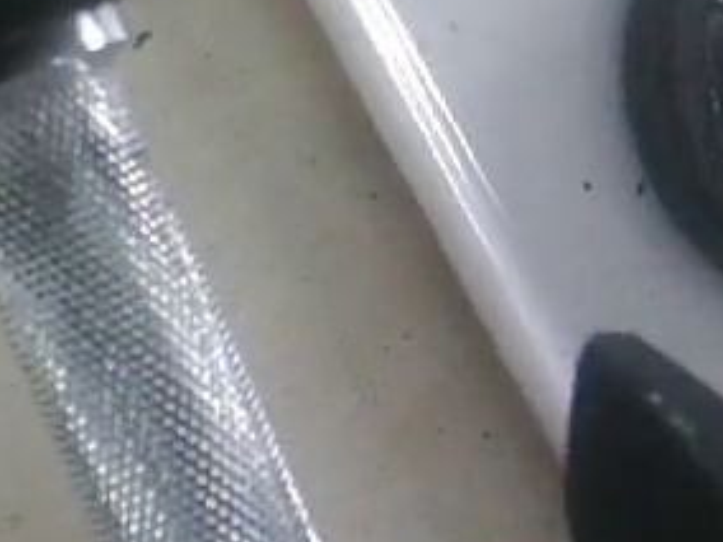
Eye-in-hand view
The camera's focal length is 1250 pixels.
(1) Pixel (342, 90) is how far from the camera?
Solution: Somewhere near 0.218m.
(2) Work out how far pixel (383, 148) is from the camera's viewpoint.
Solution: 0.221m.
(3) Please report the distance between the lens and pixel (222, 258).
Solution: 0.205m from the camera.
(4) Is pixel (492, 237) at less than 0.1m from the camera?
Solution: no
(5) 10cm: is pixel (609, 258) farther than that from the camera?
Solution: yes
